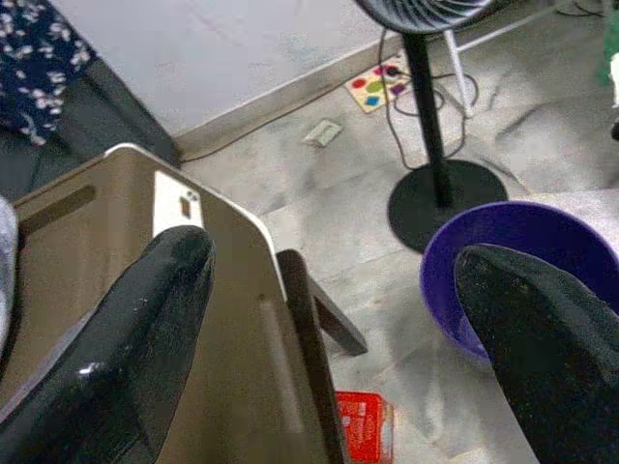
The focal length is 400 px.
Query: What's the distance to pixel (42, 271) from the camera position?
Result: 32.5 cm.
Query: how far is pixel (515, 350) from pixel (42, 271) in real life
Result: 36.3 cm.
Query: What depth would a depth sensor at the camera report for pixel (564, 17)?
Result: 115.4 cm.
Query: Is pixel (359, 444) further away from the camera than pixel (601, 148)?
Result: No.
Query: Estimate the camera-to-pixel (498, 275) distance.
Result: 8.4 cm.
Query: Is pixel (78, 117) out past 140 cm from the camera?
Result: No.
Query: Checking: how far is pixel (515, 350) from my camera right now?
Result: 7.7 cm.
